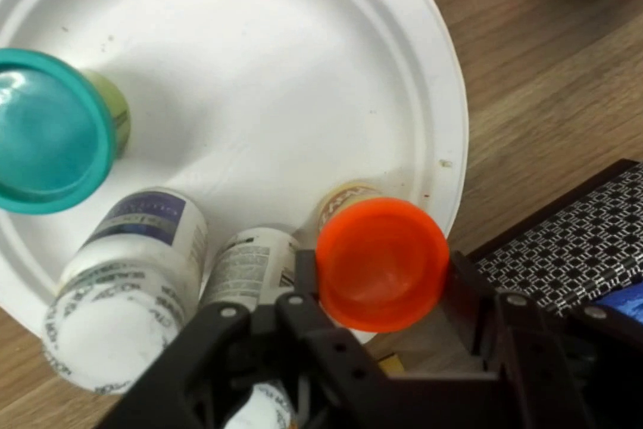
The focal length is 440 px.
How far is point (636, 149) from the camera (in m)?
0.22
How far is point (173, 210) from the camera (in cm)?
18.0
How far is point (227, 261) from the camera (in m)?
0.18
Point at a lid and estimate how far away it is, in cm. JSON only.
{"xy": [381, 265], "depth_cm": 16.0}
